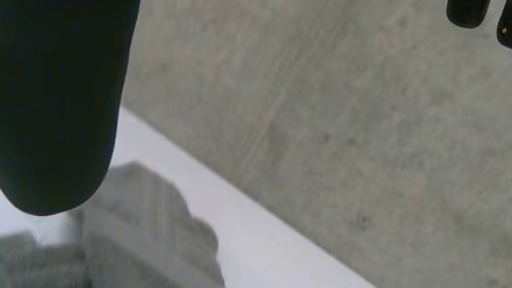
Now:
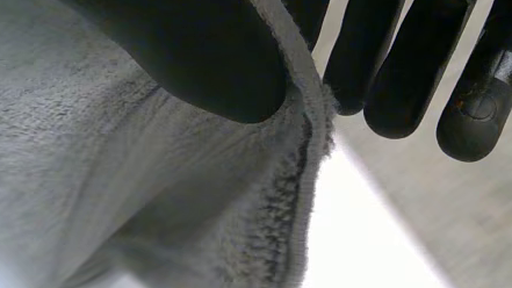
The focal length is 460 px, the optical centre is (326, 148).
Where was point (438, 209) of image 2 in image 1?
[444, 287]
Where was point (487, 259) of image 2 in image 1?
out of view
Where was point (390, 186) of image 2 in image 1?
[389, 280]
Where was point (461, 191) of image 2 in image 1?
[460, 261]
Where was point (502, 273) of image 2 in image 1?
out of view
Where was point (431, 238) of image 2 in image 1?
out of view
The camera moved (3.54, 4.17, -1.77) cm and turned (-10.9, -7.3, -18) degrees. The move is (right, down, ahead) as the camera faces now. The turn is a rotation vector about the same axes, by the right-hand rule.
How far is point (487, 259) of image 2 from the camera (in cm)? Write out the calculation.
Match in image 1: out of view, so can't triangulate
Estimated depth ≈ 66.2 cm
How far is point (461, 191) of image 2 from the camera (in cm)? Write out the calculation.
Match in image 1: (460, 261)
Lens distortion: small
Corrected for the turn = (460, 261) rotated by (10.9, 7.3, 18) degrees = (490, 220)
Parallax in x = 490 - 461 = 29 px
Pixels from centre = 490 - 326 = 164 px
Depth = (focal length * move right - pixels from centre * move ahead) / parallax = (460 * 3.54 - 164 * (-1.77)) / 29 = (1628.4 - (-290.28)) / 29 = 1918.68 / 29 = 66.2 cm
